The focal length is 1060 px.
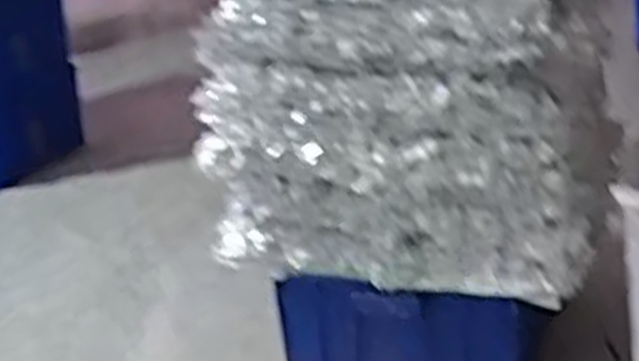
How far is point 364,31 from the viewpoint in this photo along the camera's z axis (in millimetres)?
1487

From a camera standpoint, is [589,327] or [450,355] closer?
[450,355]

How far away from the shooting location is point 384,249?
1.57 meters

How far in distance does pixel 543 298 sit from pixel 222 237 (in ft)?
1.63

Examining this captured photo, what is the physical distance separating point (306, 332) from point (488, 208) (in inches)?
14.89

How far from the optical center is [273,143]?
4.970 ft

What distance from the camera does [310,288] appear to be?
5.353 feet

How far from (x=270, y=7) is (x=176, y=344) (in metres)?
0.70

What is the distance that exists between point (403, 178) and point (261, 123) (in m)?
0.22

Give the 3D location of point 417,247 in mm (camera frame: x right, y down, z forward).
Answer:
(144, 98, 1557)

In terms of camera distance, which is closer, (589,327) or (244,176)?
(244,176)

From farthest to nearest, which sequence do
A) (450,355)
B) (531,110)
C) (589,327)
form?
1. (589,327)
2. (450,355)
3. (531,110)

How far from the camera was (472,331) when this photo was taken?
1534mm

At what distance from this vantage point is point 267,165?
1.55m

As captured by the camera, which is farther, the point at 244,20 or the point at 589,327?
the point at 589,327

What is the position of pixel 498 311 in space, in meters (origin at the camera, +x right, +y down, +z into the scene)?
(0.259, 0.189, 1.538)

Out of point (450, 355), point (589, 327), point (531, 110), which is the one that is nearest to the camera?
point (531, 110)

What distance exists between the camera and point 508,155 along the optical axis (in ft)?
4.80

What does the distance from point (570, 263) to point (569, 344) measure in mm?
266

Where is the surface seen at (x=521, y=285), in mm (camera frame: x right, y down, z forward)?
(289, 150, 1520)

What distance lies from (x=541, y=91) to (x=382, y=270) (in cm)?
36.6

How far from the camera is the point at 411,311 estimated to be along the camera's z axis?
5.191 feet

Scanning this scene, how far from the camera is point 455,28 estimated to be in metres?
1.39
